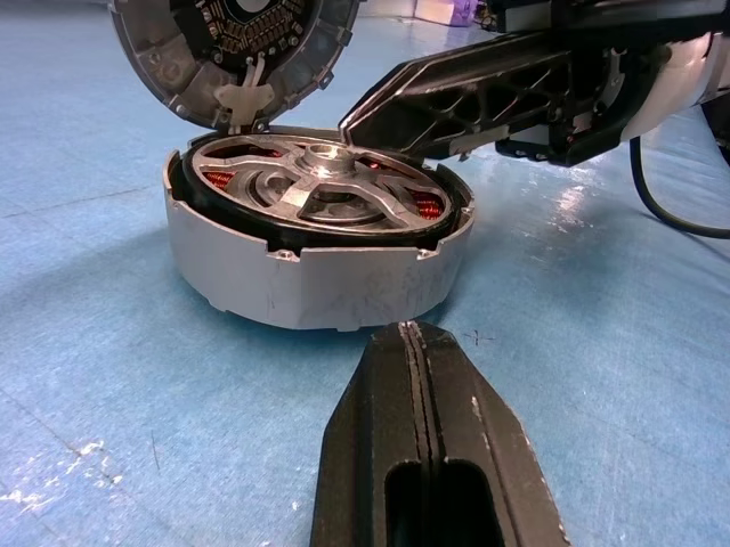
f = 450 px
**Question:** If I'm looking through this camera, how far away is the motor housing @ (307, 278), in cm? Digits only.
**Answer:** 10.7

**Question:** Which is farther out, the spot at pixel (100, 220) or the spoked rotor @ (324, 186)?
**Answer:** spot at pixel (100, 220)

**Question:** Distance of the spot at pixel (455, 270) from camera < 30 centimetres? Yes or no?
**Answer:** yes

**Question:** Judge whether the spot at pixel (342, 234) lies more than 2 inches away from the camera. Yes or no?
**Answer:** yes

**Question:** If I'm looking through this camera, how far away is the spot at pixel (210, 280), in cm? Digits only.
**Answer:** 11.5

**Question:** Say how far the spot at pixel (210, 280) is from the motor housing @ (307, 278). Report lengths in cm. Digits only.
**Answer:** 2.7

